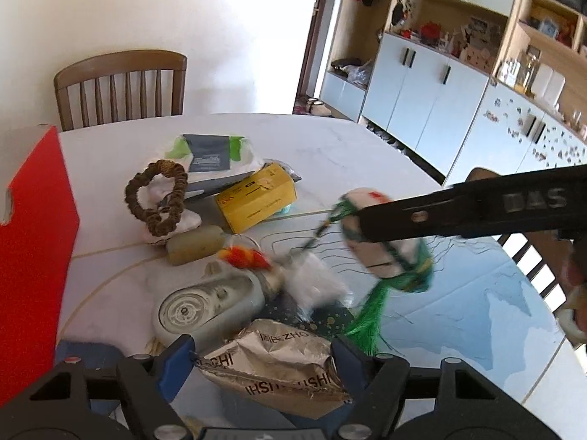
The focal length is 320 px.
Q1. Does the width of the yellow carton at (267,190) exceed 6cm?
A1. no

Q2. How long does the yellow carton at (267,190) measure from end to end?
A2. approx. 7.1cm

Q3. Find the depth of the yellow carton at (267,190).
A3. approx. 27.9cm

